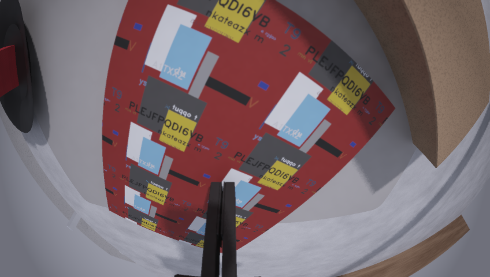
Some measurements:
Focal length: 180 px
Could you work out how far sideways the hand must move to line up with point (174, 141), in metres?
left by 0.027 meters
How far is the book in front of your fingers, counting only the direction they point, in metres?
0.005 meters
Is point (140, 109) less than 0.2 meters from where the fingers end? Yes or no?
yes
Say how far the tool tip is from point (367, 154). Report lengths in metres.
0.110 meters
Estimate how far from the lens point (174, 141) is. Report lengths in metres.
0.099 meters
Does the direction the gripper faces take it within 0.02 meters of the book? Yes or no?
no
